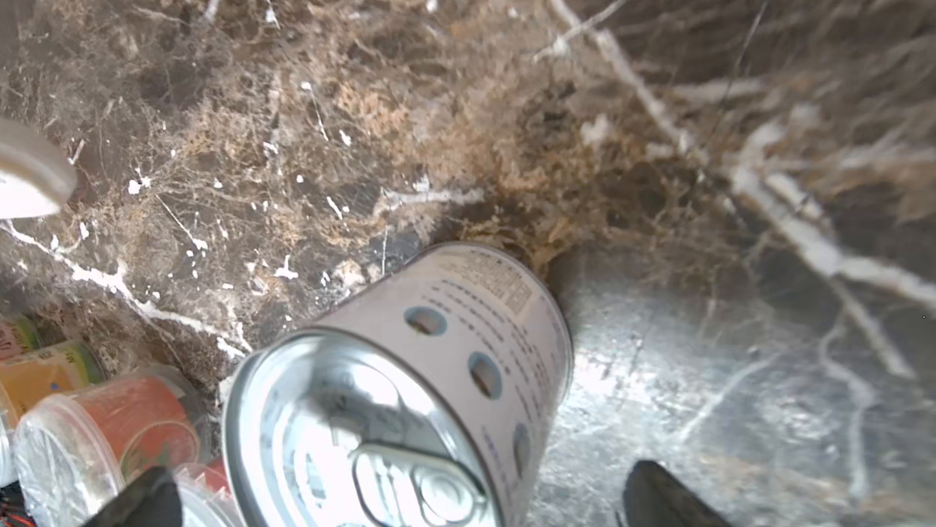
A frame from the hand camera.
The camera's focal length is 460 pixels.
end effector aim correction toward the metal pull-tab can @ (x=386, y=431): 4 mm left; 9 mm up
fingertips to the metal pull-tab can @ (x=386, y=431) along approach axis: 6 mm
